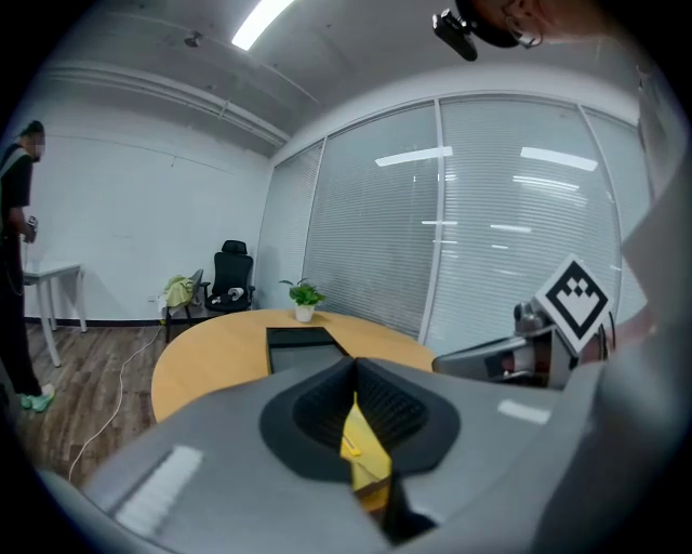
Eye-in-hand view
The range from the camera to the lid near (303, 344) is 43 cm.
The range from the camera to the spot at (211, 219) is 168 cm.
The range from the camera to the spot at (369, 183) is 107 cm.
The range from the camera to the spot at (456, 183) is 73 cm.
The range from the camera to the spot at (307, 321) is 81 cm.
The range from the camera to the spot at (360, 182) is 112 cm.
